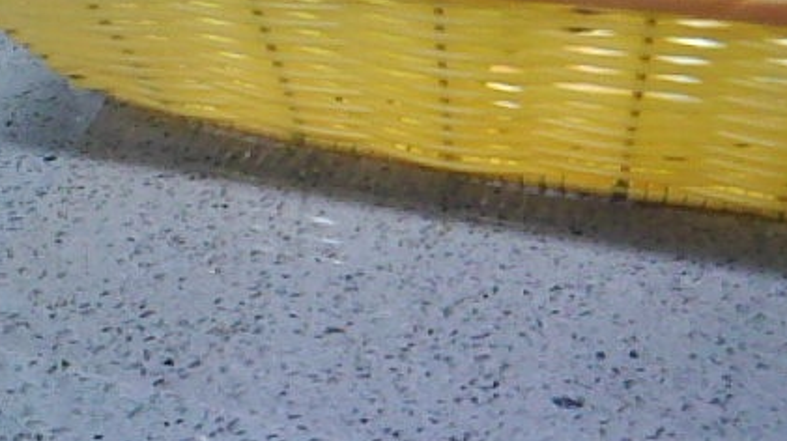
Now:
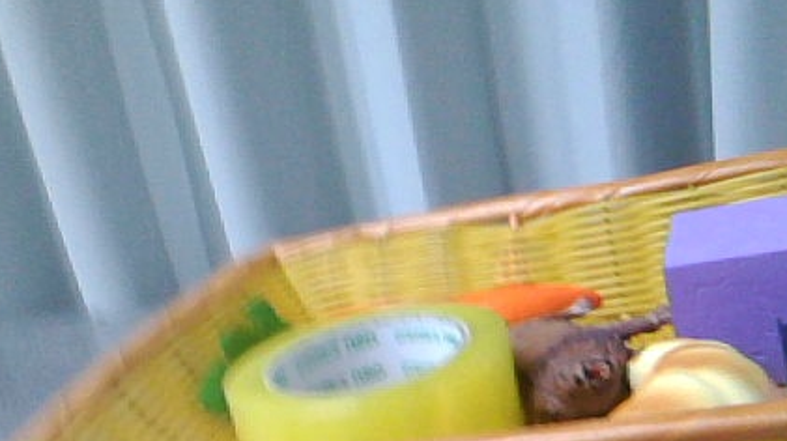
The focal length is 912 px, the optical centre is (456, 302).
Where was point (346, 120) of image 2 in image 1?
out of view
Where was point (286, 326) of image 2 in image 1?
out of view
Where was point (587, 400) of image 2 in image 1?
hidden
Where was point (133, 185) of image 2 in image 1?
out of view
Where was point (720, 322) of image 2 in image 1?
out of view
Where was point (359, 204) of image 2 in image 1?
out of view
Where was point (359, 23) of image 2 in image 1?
out of view
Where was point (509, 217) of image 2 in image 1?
out of view
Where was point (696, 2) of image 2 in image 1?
out of view
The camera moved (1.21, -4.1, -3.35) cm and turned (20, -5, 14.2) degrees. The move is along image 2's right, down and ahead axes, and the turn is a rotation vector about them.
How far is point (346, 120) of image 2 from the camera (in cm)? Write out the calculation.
Match in image 1: out of view, so can't triangulate
Estimated depth ~ 69.4 cm
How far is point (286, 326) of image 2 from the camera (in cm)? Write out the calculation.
Match in image 1: out of view, so can't triangulate
Estimated depth ~ 48.9 cm
